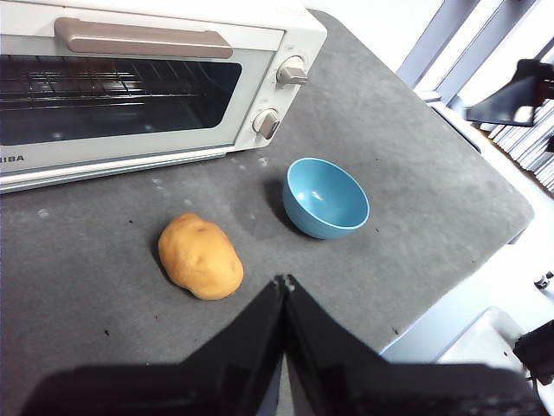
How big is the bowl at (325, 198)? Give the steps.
True size ≈ 11.9 cm
Edge pixels: (289, 167), (353, 231)
Size in the image = sqrt((353 - 289)^2 + (231 - 167)^2) = 91 px
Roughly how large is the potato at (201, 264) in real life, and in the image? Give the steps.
True size ≈ 9.0 cm
Edge pixels: (175, 217), (221, 298)
Size in the image = sqrt((221 - 175)^2 + (298 - 217)^2) = 93 px
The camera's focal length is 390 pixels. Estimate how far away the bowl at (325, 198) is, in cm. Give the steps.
Distance from the camera = focal length * true size / size in the image = 390 * 11.9 / 91 = 51.0 cm
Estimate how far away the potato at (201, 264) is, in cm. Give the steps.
Distance from the camera = focal length * true size / size in the image = 390 * 9.0 / 93 = 37.7 cm
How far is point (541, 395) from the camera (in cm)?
50.8
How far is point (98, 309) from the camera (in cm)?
34.4
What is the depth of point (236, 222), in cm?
47.7
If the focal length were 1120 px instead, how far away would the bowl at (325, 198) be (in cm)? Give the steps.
Distance from the camera = focal length * true size / size in the image = 1120 * 11.9 / 91 = 146.5 cm
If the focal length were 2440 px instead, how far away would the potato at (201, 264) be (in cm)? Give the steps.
Distance from the camera = focal length * true size / size in the image = 2440 * 9.0 / 93 = 236.1 cm
